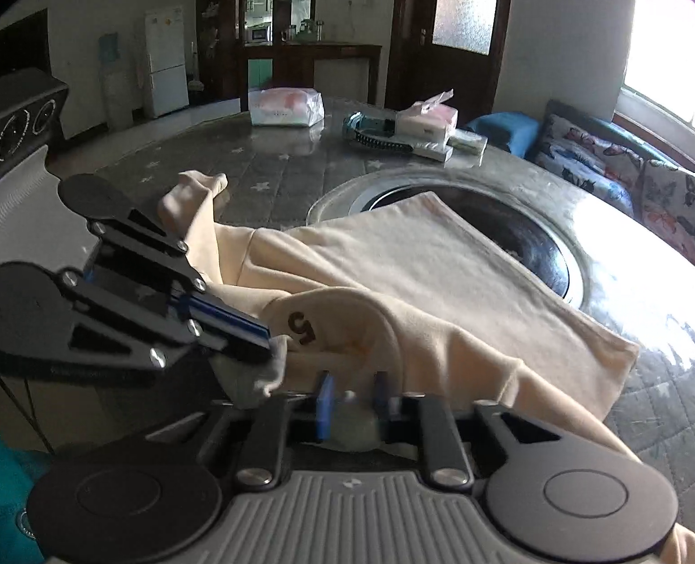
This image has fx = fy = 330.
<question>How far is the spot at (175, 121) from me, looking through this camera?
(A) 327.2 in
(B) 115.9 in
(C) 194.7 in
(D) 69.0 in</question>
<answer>B</answer>
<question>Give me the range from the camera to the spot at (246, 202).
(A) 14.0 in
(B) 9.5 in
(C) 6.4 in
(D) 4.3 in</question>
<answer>A</answer>
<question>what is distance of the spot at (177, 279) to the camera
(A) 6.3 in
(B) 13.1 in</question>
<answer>A</answer>
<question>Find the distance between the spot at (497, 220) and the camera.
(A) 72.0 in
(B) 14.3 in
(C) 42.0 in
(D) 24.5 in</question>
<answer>B</answer>
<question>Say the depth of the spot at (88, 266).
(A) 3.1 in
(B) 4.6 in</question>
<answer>B</answer>
